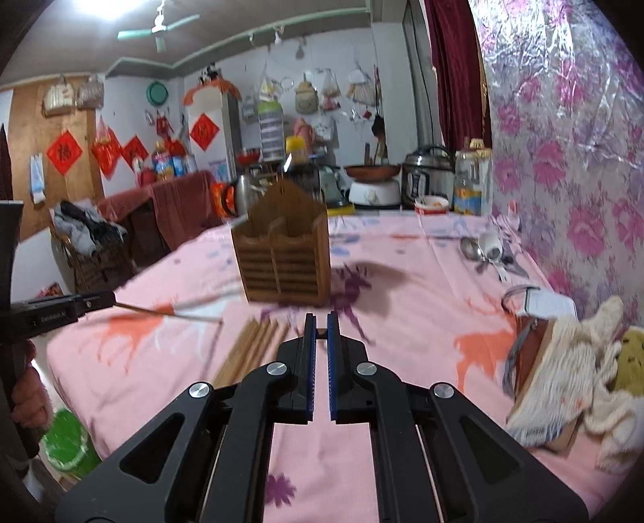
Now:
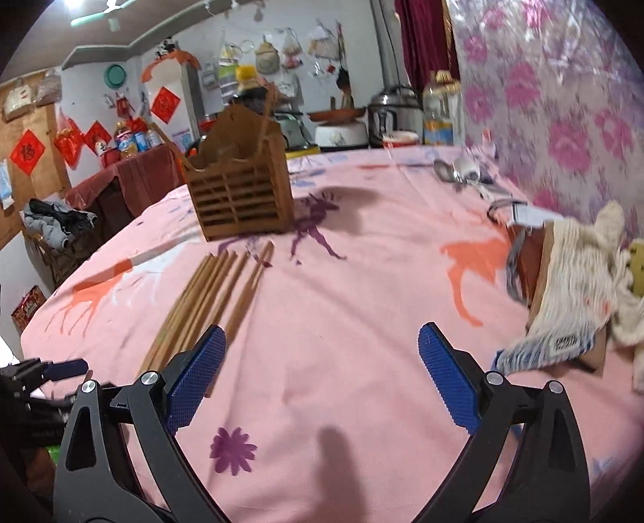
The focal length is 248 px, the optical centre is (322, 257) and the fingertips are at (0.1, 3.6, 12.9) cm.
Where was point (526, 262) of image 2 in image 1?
[524, 356]
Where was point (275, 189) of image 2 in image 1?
[318, 269]
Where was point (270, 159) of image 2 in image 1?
[316, 244]
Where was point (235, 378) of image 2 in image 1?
[280, 438]
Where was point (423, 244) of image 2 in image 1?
[441, 333]
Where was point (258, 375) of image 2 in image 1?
[297, 437]
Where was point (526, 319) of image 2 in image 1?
[509, 411]
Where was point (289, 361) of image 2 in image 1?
[323, 428]
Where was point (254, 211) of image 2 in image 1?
[296, 286]
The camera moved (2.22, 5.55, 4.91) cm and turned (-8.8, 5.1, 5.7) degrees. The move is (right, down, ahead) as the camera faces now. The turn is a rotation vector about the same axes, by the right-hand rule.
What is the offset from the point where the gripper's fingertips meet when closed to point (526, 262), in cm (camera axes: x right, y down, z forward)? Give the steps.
In image 1: (524, 356)
Lens distortion: too large to triangulate
Estimated depth ≈ 18.7 cm
Right of the camera ≈ 20.6 cm
Down from the camera ≈ 0.5 cm
From the fingertips = (right, down, depth) - fingertips = (20.6, 0.5, 18.7) - (0.1, 3.6, 12.9) = (20.5, -3.1, 5.8) cm
Between the fingers? no
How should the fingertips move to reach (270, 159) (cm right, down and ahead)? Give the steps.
In image 1: (316, 244)
Lens distortion: too large to triangulate
Estimated depth ≈ 29.5 cm
Right of the camera ≈ -6.6 cm
Down from the camera ≈ -12.5 cm
From the fingertips = (right, down, depth) - fingertips = (-6.6, -12.5, 29.5) - (0.1, 3.6, 12.9) = (-6.7, -16.1, 16.6) cm
Between the fingers? no
